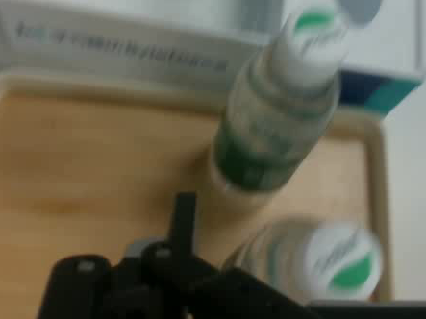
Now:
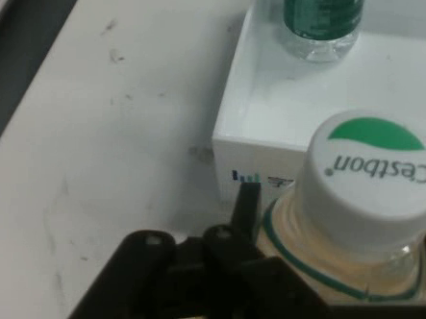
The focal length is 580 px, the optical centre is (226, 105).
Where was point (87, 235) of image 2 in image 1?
out of view
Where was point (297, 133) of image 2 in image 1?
out of view
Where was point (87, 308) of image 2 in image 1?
on the gripper
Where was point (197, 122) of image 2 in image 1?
out of view
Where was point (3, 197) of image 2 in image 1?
out of view
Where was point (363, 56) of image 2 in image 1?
out of view
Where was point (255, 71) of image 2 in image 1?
out of view
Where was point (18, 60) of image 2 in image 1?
out of view
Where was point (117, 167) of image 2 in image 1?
out of view
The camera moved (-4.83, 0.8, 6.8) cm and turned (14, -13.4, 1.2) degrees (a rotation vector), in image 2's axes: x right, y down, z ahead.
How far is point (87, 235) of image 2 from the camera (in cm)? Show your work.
Same point in image 1: out of view, so can't triangulate
Depth by eye ≈ 38.5 cm
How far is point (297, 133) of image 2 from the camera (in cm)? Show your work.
Same point in image 1: out of view, so can't triangulate
Depth by eye ≈ 42.0 cm
